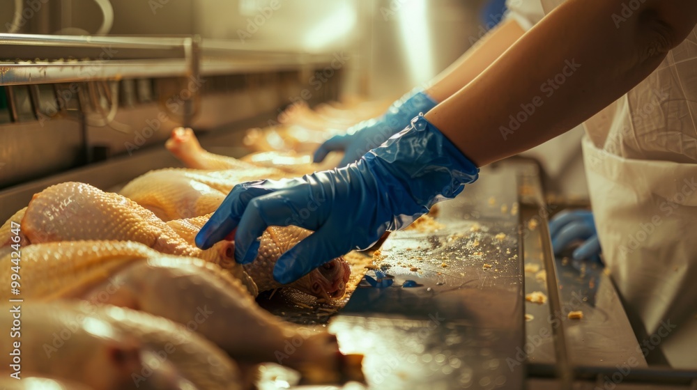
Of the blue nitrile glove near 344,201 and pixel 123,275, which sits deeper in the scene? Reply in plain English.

Probably the blue nitrile glove near 344,201.

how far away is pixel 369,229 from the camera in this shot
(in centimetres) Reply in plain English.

Its depth is about 72.6 cm.

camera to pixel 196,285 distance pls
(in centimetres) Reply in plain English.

That's 61.2 cm.

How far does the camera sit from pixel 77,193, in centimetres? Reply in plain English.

I'd estimate 71.8 cm.

